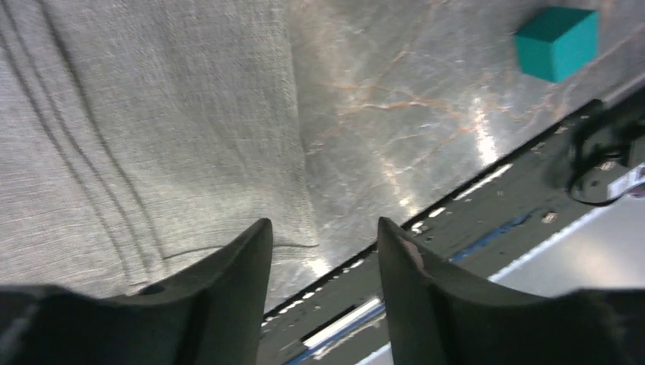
Query: The cloth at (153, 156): how far in front of the fingers, along the direction the hand points? Round it. Use a full sentence.
Result: To be level with the cloth, the gripper must still advance 1in.
